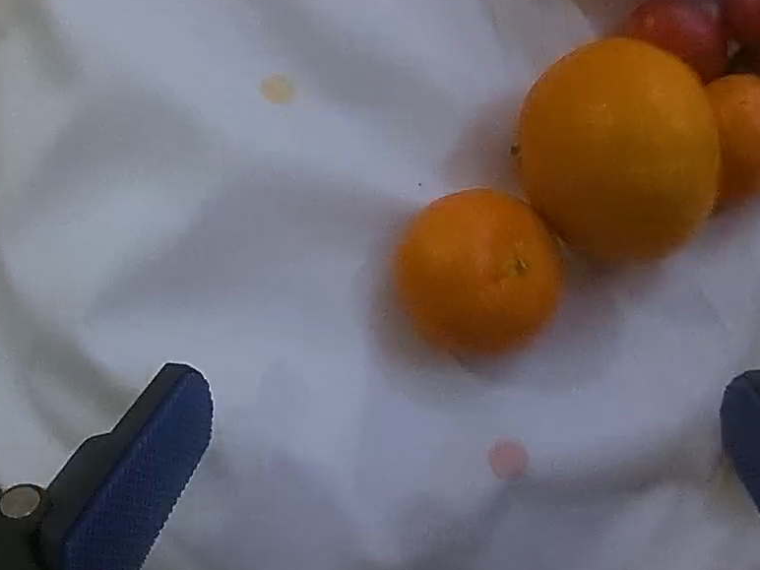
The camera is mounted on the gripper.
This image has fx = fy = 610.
**How wide is the orange at pixel 616,139, for grasping purposes in inches?**
2.1 in

**Guess how far the orange at pixel 616,139 is from the lens. (in inches)**
5.7 in

